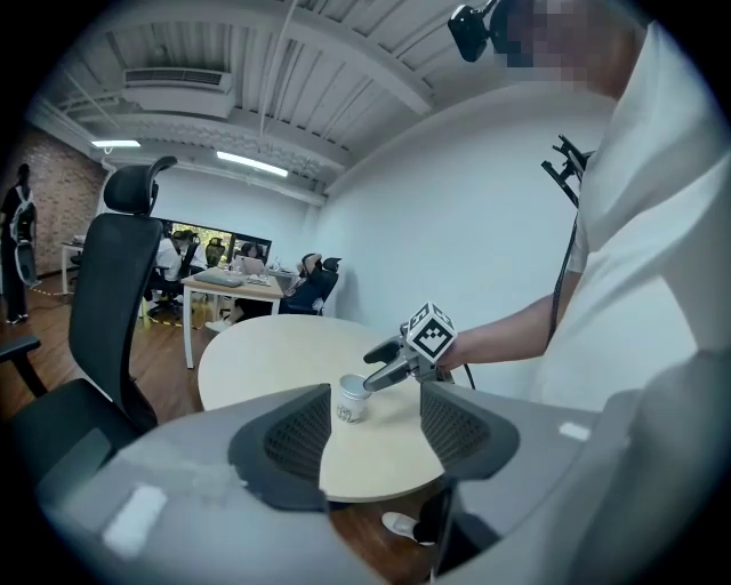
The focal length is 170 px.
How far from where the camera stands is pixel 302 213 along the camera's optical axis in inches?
139.63

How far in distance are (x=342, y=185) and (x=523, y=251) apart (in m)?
2.805

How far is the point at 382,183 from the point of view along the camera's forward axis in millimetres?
1653

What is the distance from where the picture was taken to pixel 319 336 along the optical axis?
76.7 cm

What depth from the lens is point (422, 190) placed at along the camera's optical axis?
3.936ft

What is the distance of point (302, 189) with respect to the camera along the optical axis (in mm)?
3022

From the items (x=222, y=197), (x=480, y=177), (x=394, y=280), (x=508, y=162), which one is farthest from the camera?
(x=222, y=197)

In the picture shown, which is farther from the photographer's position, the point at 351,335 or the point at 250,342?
the point at 351,335

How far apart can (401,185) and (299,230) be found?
2.927 metres

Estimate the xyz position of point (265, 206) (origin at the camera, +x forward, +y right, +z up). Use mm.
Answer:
(3112, -2177, 1877)

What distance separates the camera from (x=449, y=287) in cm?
96.1

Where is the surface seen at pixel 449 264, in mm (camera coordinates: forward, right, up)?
(977, 490, 182)

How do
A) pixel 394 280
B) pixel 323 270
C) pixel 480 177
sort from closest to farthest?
1. pixel 480 177
2. pixel 394 280
3. pixel 323 270

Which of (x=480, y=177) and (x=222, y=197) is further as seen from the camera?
(x=222, y=197)

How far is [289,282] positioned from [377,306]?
7.612 feet

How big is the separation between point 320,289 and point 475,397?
5.509 ft

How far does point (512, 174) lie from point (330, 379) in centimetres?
129.1

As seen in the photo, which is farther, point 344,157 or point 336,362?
point 344,157

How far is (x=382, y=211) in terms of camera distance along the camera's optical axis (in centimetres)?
159.1

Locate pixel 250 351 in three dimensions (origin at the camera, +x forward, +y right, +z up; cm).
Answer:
(48.3, -38.2, -18.5)

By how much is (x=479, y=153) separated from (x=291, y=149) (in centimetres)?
240.3

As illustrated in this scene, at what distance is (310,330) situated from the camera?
80.3 centimetres

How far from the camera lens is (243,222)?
117.48 inches
